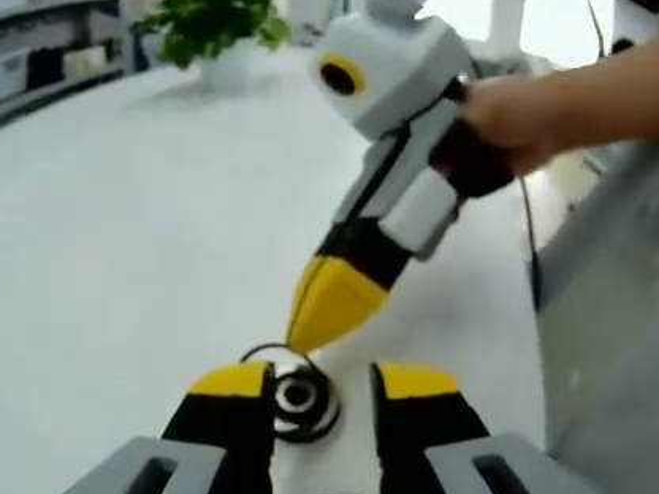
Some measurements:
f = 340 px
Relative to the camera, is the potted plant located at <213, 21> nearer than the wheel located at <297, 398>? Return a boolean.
false
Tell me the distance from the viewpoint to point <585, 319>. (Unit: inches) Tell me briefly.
Seen from the camera, point <585, 319> lies at a depth of 7.9 in.
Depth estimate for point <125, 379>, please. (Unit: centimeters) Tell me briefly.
The z-distance from the camera to point <125, 379> is 16.5 cm.
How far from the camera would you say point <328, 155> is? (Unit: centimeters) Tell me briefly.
Along the camera's viewing axis, point <328, 155> is 42.6 cm out.
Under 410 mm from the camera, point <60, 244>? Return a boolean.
true
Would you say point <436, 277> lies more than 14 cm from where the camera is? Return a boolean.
true
